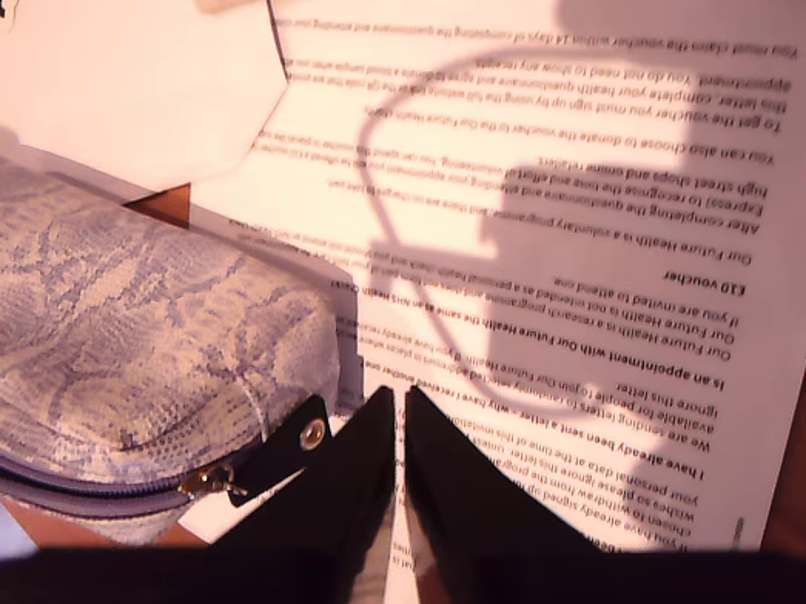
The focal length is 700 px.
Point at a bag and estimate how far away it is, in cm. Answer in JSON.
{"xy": [97, 358], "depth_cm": 20.0}
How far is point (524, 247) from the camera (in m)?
0.204
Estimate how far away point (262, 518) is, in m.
0.084
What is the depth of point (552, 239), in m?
0.200
